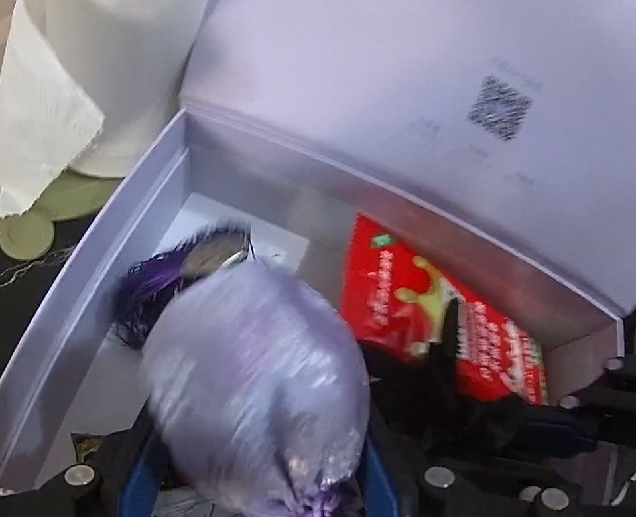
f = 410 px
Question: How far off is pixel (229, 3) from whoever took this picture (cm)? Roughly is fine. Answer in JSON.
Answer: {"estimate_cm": 13}

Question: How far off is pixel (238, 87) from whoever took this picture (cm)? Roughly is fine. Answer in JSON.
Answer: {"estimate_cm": 15}

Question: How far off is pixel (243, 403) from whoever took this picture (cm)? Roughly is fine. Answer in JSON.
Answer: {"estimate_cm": 9}

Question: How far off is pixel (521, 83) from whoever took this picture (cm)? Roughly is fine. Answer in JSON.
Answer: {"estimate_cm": 13}

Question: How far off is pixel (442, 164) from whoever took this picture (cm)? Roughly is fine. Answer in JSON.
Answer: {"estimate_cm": 15}

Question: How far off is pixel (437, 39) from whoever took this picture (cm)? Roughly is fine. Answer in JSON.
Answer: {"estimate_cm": 13}

